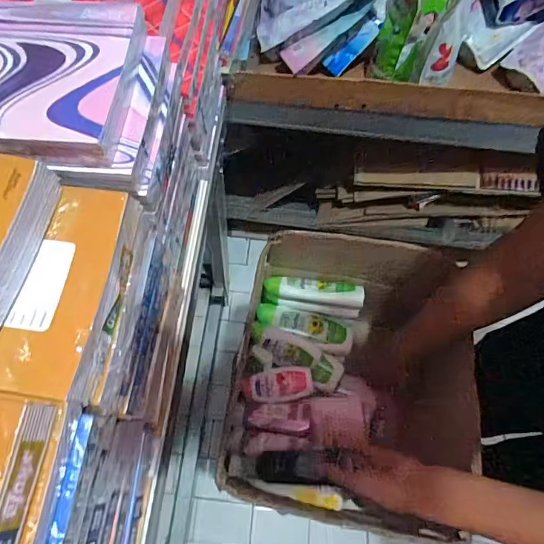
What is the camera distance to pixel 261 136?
32.03 inches

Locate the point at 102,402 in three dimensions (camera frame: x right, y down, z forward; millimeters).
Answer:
(-130, 98, 332)

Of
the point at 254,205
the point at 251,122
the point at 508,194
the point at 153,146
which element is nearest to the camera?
the point at 153,146

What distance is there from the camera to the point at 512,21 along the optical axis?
705 mm

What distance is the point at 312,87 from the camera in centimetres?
70.7

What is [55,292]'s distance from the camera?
1.028 ft

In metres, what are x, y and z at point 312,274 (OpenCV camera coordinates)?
(0.069, 0.000, 0.780)

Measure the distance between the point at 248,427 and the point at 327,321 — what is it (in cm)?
22.4

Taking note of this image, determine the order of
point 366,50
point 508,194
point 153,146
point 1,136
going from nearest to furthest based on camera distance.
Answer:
point 1,136 < point 153,146 < point 366,50 < point 508,194

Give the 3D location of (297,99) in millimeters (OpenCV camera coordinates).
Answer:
(43, -297, 729)

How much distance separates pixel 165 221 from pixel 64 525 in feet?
0.942

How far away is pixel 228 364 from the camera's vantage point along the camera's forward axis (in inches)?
52.16

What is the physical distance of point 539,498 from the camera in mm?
438

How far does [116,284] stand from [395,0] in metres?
0.603

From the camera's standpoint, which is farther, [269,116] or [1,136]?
[269,116]

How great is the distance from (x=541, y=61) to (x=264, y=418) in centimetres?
71.6

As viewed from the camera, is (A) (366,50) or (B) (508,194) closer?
(A) (366,50)

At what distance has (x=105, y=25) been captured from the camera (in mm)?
362

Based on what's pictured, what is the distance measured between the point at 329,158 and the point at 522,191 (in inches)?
15.52

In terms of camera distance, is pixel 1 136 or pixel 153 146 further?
pixel 153 146

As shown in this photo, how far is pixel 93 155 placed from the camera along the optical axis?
331 millimetres

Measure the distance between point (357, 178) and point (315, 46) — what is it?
1.190ft

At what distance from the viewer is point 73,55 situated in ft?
1.160
